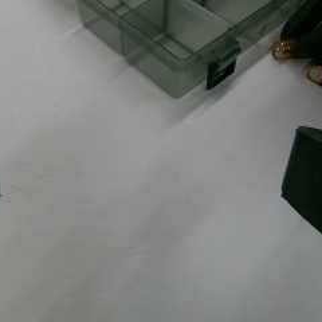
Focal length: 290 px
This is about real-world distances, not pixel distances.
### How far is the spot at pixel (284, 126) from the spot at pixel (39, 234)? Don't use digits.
Seven inches

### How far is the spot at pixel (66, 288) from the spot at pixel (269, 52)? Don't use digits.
Nine inches

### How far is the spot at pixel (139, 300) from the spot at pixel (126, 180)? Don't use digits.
Three inches

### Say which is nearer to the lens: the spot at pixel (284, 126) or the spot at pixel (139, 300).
The spot at pixel (139, 300)

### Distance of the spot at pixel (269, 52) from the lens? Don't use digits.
Ten inches

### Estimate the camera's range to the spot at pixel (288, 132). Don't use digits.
Nine inches

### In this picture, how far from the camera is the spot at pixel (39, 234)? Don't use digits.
Seven inches

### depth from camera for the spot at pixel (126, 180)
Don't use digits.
Eight inches

